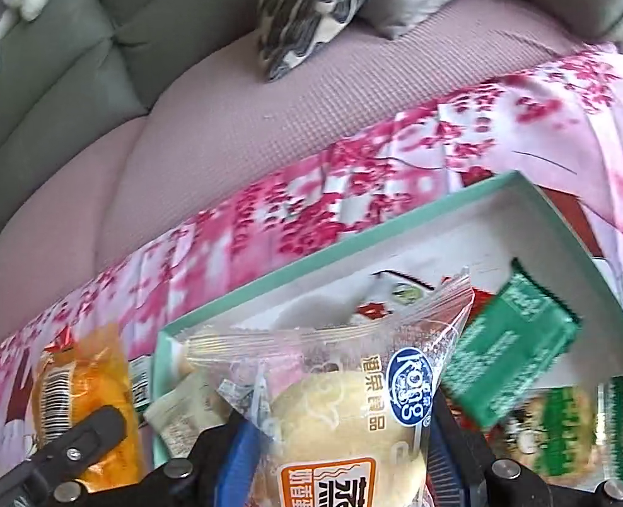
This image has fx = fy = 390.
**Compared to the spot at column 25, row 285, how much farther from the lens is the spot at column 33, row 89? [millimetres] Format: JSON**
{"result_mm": 230}

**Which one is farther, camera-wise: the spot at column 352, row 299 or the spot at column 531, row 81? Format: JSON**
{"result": "spot at column 531, row 81"}

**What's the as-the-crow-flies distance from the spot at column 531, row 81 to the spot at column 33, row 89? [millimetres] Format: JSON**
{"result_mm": 1164}

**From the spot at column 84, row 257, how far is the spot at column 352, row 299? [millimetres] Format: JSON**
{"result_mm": 499}

